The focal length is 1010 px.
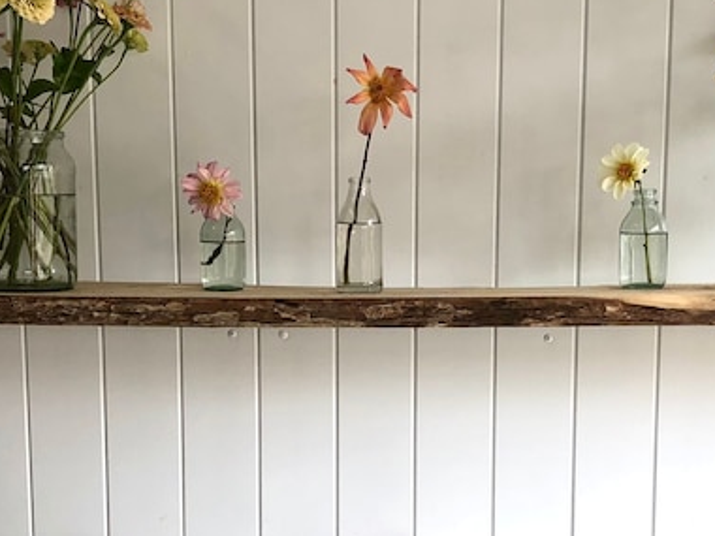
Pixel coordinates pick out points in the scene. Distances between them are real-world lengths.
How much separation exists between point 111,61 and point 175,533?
58 centimetres

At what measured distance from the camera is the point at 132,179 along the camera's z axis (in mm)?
1225

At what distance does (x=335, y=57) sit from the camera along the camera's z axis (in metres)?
1.21

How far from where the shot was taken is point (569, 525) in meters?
1.22

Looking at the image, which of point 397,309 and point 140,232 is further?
point 140,232

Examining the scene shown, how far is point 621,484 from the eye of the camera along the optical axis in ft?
3.99

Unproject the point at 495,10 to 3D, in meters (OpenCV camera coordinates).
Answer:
(0.16, -0.30, 1.20)

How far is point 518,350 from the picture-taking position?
121cm

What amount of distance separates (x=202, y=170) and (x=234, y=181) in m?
0.05

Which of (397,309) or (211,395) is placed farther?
(211,395)

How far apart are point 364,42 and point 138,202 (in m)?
0.33

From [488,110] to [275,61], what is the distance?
258mm

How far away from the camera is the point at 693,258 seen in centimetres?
120

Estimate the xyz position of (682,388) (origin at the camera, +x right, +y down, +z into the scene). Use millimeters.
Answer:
(394, 146, 1209)

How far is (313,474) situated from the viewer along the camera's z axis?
48.3 inches

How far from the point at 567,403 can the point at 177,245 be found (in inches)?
20.0

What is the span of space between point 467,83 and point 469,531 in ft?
1.78

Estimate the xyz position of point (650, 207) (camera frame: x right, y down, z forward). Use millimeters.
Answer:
(329, -67, 1134)

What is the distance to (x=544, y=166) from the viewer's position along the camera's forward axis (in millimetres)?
1203

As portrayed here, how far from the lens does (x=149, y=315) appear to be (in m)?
1.04
